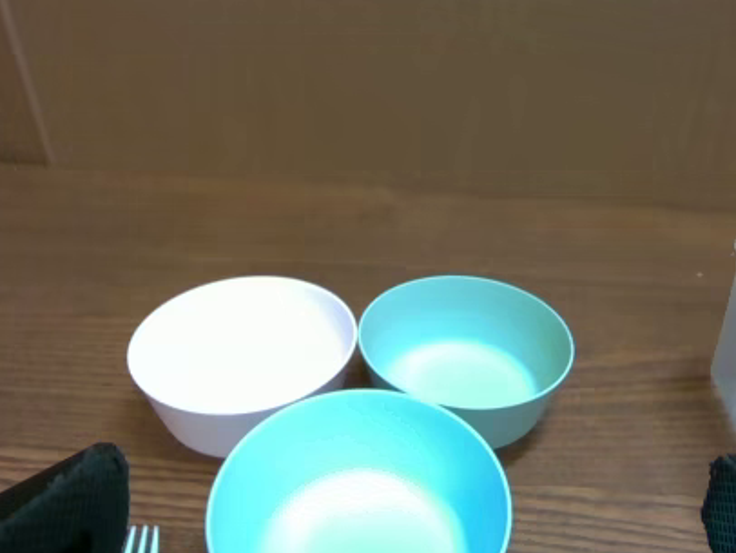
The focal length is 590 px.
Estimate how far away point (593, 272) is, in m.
0.491
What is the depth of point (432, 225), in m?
0.552
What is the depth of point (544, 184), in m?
0.610
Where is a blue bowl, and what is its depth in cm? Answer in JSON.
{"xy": [358, 503], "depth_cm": 27.8}
